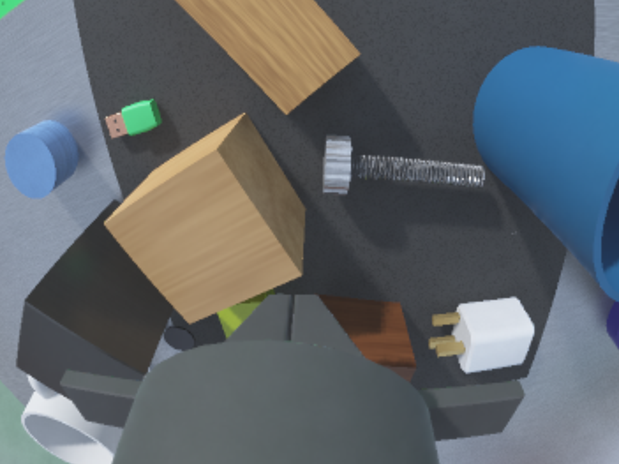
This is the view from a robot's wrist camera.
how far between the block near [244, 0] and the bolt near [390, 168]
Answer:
My estimate is 0.101 m.
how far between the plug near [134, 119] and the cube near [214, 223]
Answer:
My estimate is 0.081 m.
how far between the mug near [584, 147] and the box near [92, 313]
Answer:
My estimate is 0.197 m.
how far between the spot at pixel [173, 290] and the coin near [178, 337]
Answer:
My estimate is 0.116 m.
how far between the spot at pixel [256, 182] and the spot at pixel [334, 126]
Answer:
My estimate is 0.058 m.
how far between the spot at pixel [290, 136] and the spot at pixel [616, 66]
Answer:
My estimate is 0.153 m.
